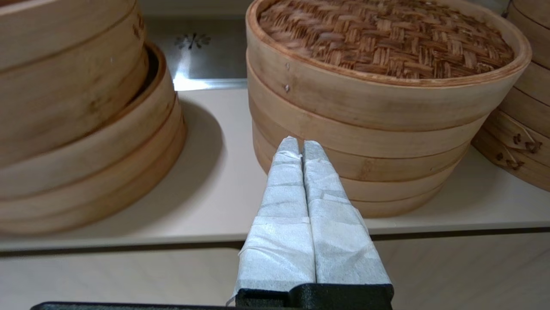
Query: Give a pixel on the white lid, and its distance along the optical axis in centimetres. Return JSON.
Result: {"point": null, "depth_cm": null}
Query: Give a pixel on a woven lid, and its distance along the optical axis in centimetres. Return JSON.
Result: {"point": [382, 38], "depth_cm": 24.9}
